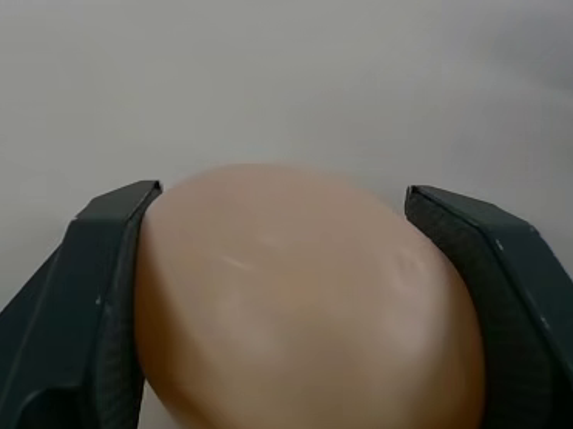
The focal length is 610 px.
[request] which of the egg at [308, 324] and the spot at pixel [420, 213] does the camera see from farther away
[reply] the spot at pixel [420, 213]
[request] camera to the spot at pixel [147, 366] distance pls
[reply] about 7.5 cm
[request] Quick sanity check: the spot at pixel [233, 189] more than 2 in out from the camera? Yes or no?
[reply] yes
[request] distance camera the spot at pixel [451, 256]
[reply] about 8.5 cm
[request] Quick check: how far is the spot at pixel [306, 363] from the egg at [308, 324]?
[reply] about 0.4 cm
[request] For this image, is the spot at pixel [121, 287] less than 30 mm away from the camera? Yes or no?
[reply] no
